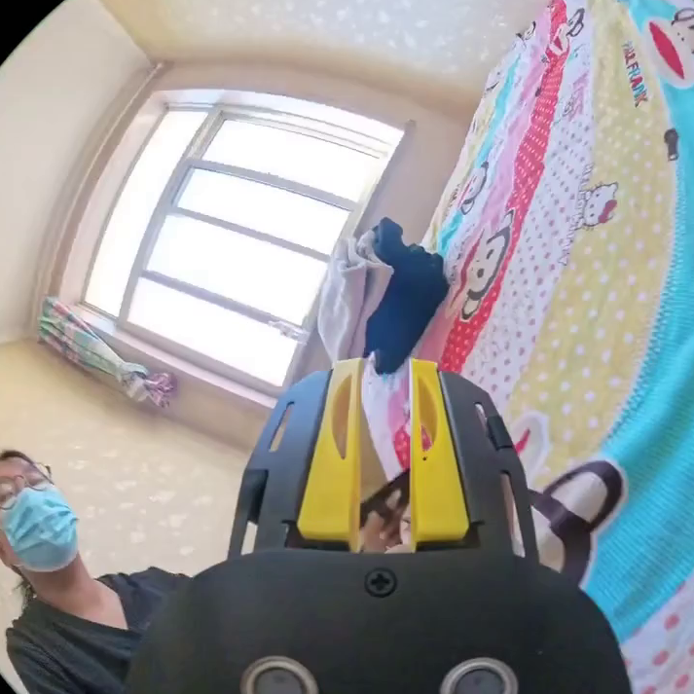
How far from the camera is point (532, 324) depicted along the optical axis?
21.9cm

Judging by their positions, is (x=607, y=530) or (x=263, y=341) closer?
(x=607, y=530)

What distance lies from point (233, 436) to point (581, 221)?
1.703 meters

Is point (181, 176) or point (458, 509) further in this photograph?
point (181, 176)

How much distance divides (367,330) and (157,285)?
1.672 m

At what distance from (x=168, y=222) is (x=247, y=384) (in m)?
1.203

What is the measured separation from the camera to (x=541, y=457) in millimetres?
149

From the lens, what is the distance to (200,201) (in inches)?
59.74

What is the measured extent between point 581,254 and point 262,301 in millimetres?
1562

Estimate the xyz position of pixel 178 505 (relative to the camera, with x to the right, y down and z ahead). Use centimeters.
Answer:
(-72.2, 62.6, 90.7)

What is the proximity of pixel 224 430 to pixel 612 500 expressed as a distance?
1691mm

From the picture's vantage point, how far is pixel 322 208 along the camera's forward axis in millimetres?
1507

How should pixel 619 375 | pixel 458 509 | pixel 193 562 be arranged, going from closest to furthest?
pixel 458 509 → pixel 619 375 → pixel 193 562

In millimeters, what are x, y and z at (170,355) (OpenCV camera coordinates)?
(-1115, 33, 1553)

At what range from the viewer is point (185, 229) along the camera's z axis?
1530mm

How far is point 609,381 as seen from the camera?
0.390ft

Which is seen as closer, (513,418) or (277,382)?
(513,418)

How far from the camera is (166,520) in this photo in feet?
2.653

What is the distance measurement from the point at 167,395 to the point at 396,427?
1441 millimetres

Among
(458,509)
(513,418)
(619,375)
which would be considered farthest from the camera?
(513,418)

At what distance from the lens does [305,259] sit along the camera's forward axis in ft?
5.029

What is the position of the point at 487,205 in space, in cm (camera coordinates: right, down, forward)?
(26.7, -28.6, 45.9)

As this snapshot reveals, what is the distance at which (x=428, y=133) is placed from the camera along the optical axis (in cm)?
121.4
